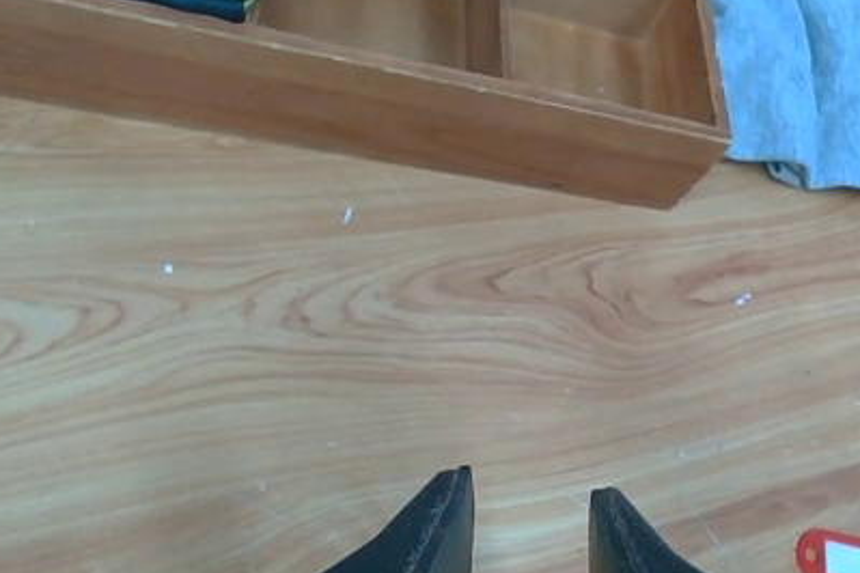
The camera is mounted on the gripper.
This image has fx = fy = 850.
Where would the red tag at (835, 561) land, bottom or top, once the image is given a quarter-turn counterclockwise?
Top
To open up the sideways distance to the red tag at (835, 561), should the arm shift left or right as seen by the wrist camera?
Left
